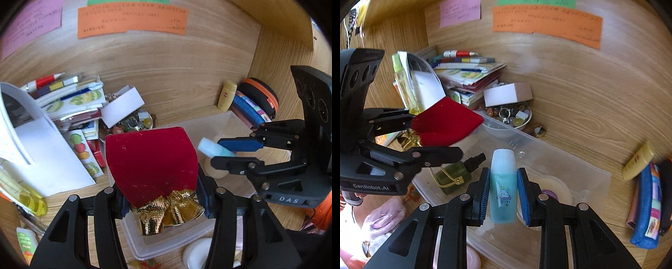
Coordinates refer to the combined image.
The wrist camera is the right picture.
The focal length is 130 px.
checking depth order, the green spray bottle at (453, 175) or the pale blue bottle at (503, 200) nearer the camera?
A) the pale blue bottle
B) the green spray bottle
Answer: A) the pale blue bottle
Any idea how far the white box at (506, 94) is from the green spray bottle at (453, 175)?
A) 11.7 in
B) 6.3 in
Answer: B) 6.3 in
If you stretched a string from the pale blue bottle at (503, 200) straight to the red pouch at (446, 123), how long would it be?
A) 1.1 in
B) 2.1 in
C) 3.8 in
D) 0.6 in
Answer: C) 3.8 in
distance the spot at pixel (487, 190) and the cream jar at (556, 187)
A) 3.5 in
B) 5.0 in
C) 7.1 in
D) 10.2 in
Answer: A) 3.5 in
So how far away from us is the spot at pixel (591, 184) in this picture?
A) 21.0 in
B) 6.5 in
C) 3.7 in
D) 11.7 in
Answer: B) 6.5 in
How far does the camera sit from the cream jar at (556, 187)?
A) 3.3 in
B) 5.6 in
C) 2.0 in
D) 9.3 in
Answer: B) 5.6 in
